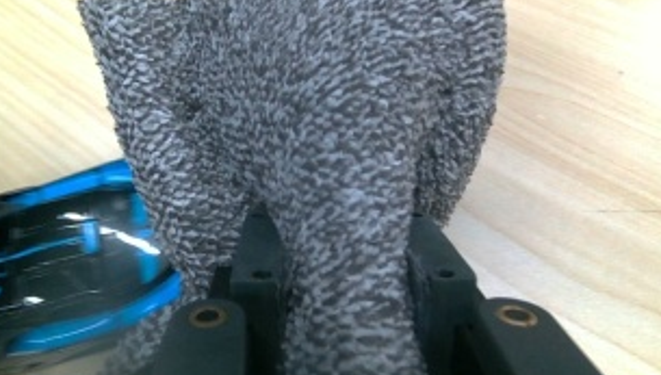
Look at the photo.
Between the surface at x=590, y=92 and the blue toy car @ x=5, y=278, the more distant from the lens is the surface at x=590, y=92.
A string stretched from the surface at x=655, y=311 to the blue toy car @ x=5, y=278 would measure 22 centimeters.
From the surface at x=516, y=152 to the surface at x=590, y=92 it is 4 centimeters.
